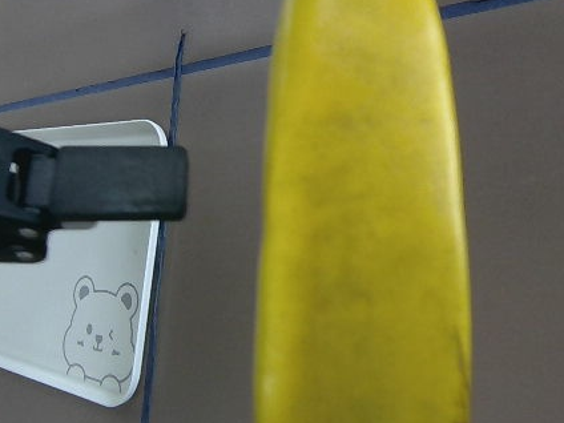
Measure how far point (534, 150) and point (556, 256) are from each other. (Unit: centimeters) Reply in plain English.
From point (534, 150) to point (556, 256) it is 6.5 cm.
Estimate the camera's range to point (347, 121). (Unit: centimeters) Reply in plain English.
Point (347, 121) lies at roughly 11.9 cm from the camera.
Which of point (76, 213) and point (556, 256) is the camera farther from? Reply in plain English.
Of point (76, 213) and point (556, 256), the one with the larger depth is point (556, 256).
